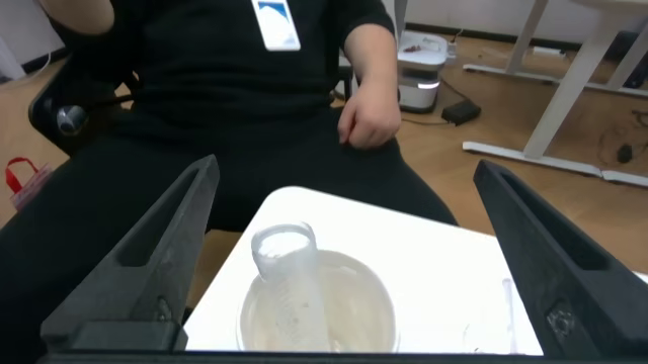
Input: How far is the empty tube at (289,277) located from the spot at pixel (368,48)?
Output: The distance from the empty tube at (289,277) to the spot at pixel (368,48) is 0.537 metres.
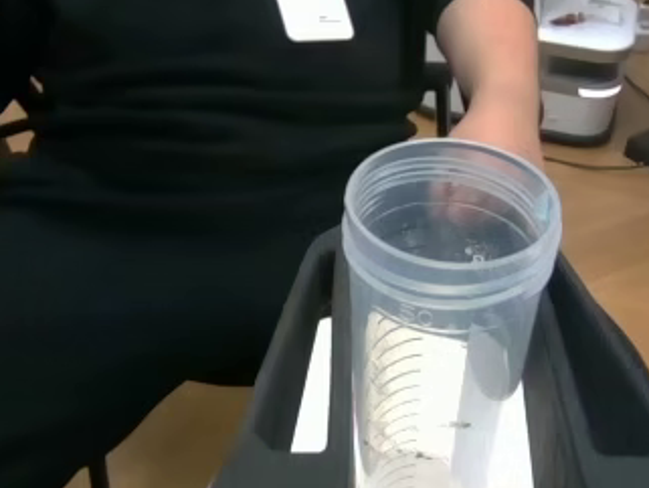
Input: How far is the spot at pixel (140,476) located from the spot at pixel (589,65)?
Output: The distance from the spot at pixel (140,476) to the spot at pixel (589,65) is 1.459 metres.
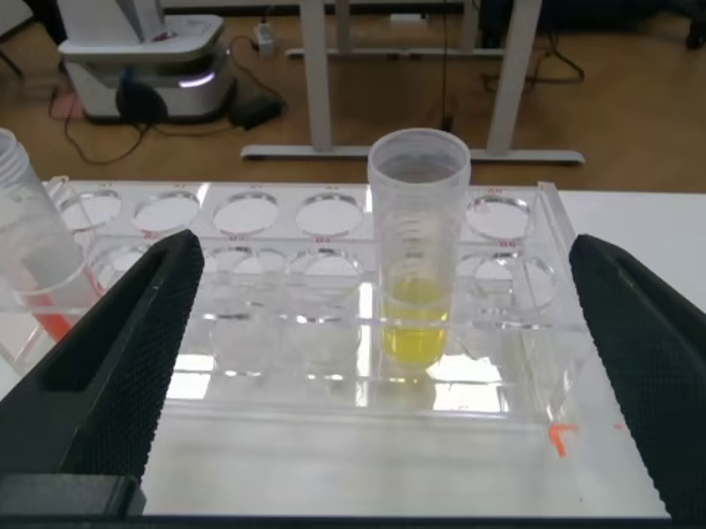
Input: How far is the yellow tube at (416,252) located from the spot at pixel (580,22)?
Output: The distance from the yellow tube at (416,252) to the spot at pixel (580,22) is 2.984 metres.
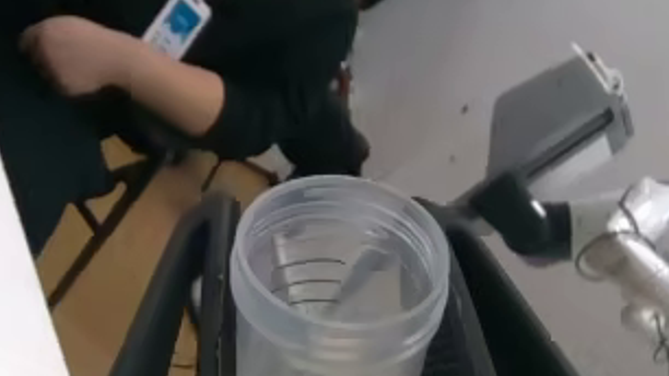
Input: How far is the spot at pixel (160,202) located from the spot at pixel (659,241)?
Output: The distance from the spot at pixel (160,202) to the spot at pixel (659,241) is 1.565 metres.
